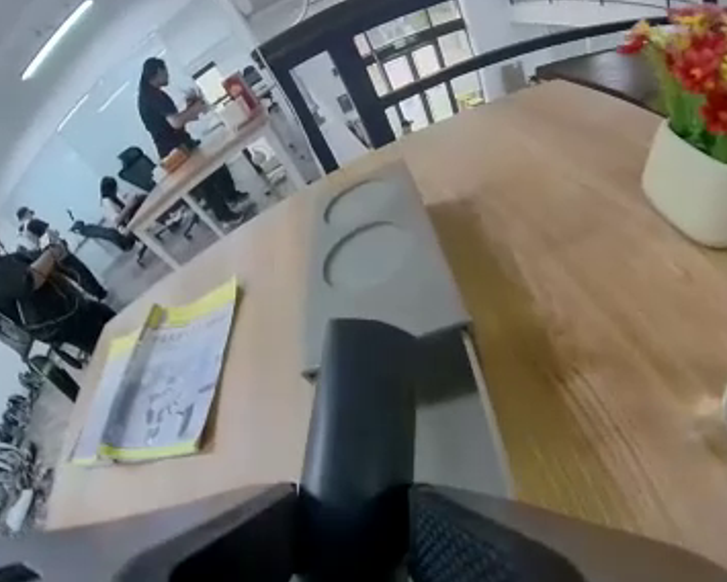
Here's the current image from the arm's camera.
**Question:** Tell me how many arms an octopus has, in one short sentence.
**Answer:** An octopus has eight arms.

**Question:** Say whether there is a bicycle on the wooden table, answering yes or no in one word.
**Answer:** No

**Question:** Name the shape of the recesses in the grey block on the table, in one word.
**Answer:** Round

**Question:** Which is more close to camera, the spot at column 586, row 501 or the spot at column 105, row 355?
**Answer:** the spot at column 586, row 501

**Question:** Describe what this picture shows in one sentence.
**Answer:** A gripper is held over a wooden table with a grey block, a yellow-edged paper packet and a pot of flowers, while people sit and stand in the room behind.

**Question:** How much farther into the scene does the spot at column 291, row 302 lie than the spot at column 308, row 499? Round it.
**Answer:** 28 cm

**Question:** Identify whichever of the spot at column 388, row 263 and the spot at column 187, row 392 lies farther from the camera.
**Answer:** the spot at column 187, row 392

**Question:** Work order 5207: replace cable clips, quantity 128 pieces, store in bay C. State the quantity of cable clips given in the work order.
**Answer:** 128 pieces

